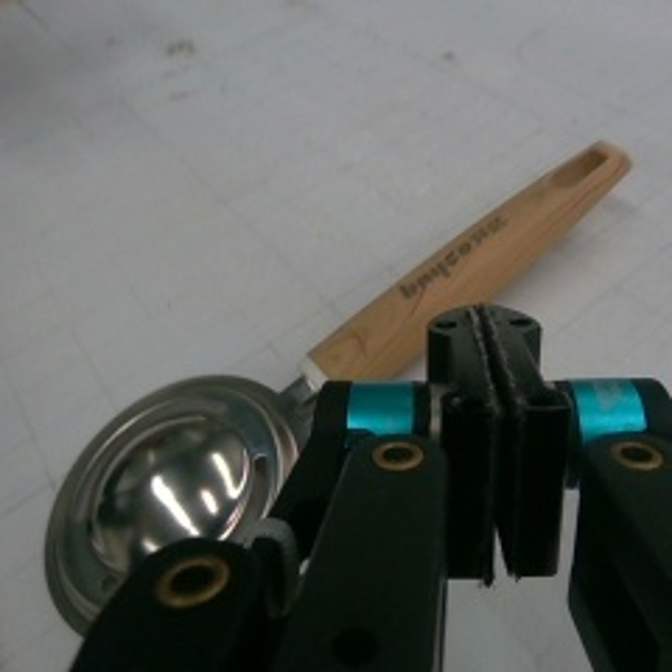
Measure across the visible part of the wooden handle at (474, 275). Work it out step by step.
Actual span: about 2.0 cm
Opposite edges: (448, 243), (490, 295)
Span in pixels = sqrt((490 - 448)^2 + (295 - 243)^2) = 67 px
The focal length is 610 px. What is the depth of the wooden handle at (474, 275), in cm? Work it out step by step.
Distance = focal length * actual span / span in pixels = 610 * 2.0 / 67 = 18.2 cm
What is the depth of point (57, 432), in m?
0.181
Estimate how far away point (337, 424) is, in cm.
8.4
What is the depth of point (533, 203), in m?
0.187
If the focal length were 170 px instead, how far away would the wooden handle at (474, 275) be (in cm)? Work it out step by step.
Distance = focal length * actual span / span in pixels = 170 * 2.0 / 67 = 5.1 cm
